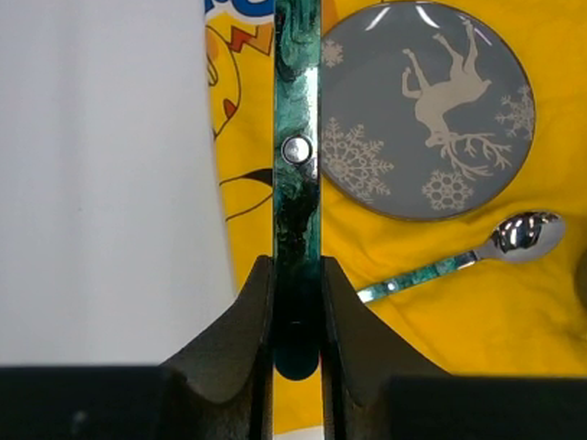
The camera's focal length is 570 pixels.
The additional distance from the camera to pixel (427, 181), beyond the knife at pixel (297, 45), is 14 inches.
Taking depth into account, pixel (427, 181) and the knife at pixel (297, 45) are 15 inches apart.
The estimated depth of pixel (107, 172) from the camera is 20 inches.
